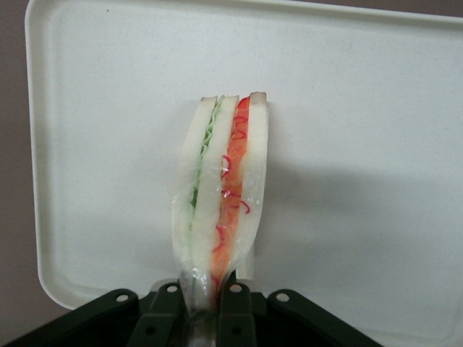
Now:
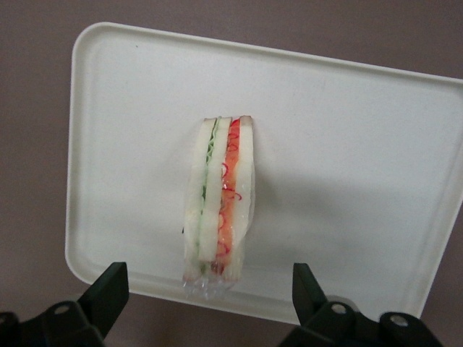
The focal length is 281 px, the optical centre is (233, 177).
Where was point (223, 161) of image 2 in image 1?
[225, 153]
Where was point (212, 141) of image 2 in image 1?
[210, 126]
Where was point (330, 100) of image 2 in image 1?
[359, 67]
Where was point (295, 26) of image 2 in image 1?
out of view
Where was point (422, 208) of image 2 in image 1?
out of view
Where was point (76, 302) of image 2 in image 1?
on the gripper
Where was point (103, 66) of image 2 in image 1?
[67, 38]
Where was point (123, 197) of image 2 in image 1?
[104, 203]
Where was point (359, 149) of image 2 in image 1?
[397, 128]
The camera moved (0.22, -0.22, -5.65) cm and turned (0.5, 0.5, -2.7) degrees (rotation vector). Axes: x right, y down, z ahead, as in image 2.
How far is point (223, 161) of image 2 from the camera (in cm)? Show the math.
Same point in image 1: (225, 153)
Lens distortion: small
Corrected for the turn = (225, 153) rotated by (-0.5, -0.5, 2.7) degrees = (224, 155)
Disparity in y = 155 - 161 = -6 px, too small to triangulate
Estimated depth ≈ 21.9 cm
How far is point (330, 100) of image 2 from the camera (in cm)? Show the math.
Same point in image 1: (359, 67)
Lens distortion: small
Corrected for the turn = (359, 67) rotated by (-0.5, -0.5, 2.7) degrees = (361, 76)
Disparity in x = 361 - 330 = 31 px
Pixels from centre = 361 - 233 = 128 px
Depth = (focal length * move right - pixels from centre * move ahead) / disparity = (281 * 0.22 - 128 * (-5.65)) / 31 = (61.82 - (-723.2)) / 31 = 785.02 / 31 = 25.3 cm
